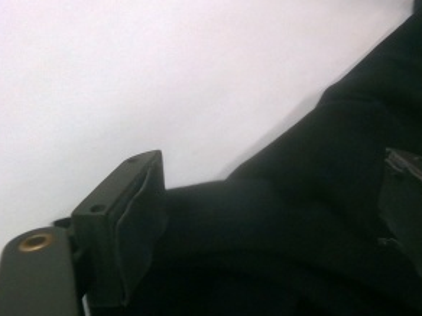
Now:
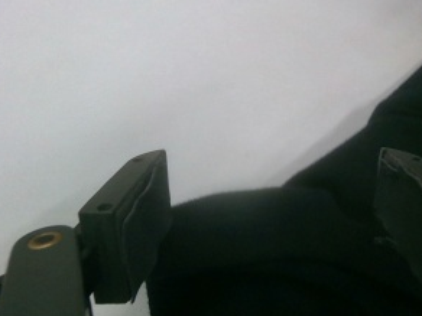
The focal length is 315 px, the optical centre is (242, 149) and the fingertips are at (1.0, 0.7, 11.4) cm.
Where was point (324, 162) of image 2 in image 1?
[272, 152]
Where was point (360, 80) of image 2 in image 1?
[312, 67]
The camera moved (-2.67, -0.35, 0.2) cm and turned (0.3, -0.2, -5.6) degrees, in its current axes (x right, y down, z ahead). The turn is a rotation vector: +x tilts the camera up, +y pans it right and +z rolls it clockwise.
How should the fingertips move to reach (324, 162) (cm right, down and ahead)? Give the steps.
Match in image 1: (272, 152)
Lens distortion: small
Corrected for the turn = (272, 152) rotated by (-0.3, 0.2, 5.6) degrees = (273, 157)
Disparity in x = 273 − 324 = -51 px
Pixels from centre = 273 − 242 = 31 px
Depth = (focal length × move right − pixels from centre × move ahead) / disparity = (315 × (-2.67) − 31 × 0.2) / (-51) = (-841.05 − 6.2) / (-51) = -847.25 / (-51) = 16.6 cm
Right of the camera = (x − centre x) × depth / focal length = (324 − 242) × 16.6 / 315 = 4.3 cm
Down from the camera = (y − centre y) × depth / focal length = (162 − 149) × 16.6 / 315 = 0.7 cm
From the fingertips = (right, down, depth) − fingertips = (4.3, 0.7, 16.6) − (1.0, 0.7, 11.4) = (3.3, 0.0, 5.2) cm
Between the fingers? no
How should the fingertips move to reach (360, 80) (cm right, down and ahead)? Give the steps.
Match in image 1: (312, 67)
Lens distortion: small
Corrected for the turn = (312, 67) rotated by (-0.3, 0.2, 5.6) degrees = (321, 76)
Disparity in x = 321 − 360 = -39 px
Pixels from centre = 321 − 242 = 79 px
Depth = (focal length × move right − pixels from centre × move ahead) / disparity = (315 × (-2.67) − 79 × 0.2) / (-39) = (-841.05 − 15.8) / (-39) = -856.85 / (-39) = 22.0 cm
Right of the camera = (x − centre x) × depth / focal length = (360 − 242) × 22.0 / 315 = 8.2 cm
Down from the camera = (y − centre y) × depth / focal length = (80 − 149) × 22.0 / 315 = -4.8 cm
From the fingertips = (right, down, depth) − fingertips = (8.2, -4.8, 22.0) − (1.0, 0.7, 11.4) = (7.2, -5.5, 10.6) cm
Between the fingers? no
